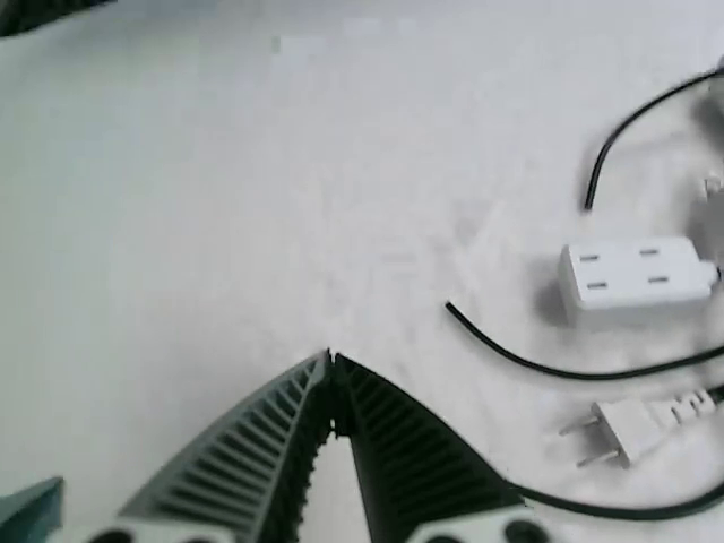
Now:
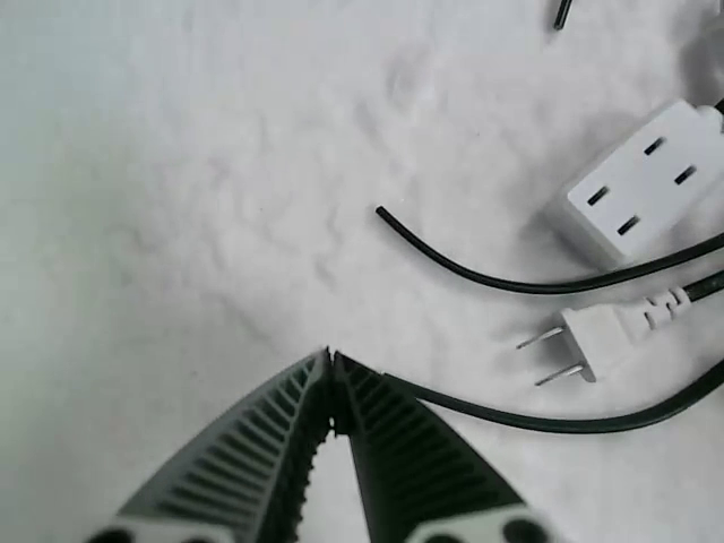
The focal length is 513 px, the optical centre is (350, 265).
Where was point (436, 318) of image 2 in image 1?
[491, 408]
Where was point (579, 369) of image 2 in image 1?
[616, 454]
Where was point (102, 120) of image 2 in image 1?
[245, 247]
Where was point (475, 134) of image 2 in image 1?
[523, 265]
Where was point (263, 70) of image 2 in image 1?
[364, 218]
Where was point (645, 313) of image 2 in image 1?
[672, 409]
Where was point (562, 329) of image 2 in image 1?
[599, 419]
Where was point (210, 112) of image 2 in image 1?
[324, 244]
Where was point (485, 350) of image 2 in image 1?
[535, 438]
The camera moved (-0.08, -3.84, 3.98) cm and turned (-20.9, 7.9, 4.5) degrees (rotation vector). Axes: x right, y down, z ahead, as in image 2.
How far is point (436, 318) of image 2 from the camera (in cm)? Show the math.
In image 1: (491, 408)
Lens distortion: small
With the camera's turn undone = (491, 408) rotated by (20.9, -7.9, -4.5) degrees = (417, 208)
Shift in y = 208 - 318 = -110 px
Pixels from centre = 208 - 265 = -57 px
Depth = (focal length * move down - pixels from centre * move ahead) / shift = (513 * (-3.84) - (-57) * 3.98) / (-110) = (-1969.92 - (-226.86)) / (-110) = -1743.06 / (-110) = 15.8 cm
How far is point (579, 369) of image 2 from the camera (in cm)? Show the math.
In image 1: (616, 454)
Lens distortion: small
With the camera's turn undone = (616, 454) rotated by (20.9, -7.9, -4.5) degrees = (525, 238)
Shift in y = 238 - 369 = -131 px
Pixels from centre = 238 - 265 = -27 px
Depth = (focal length * move down - pixels from centre * move ahead) / shift = (513 * (-3.84) - (-27) * 3.98) / (-131) = (-1969.92 - (-107.46)) / (-131) = -1862.46 / (-131) = 14.2 cm
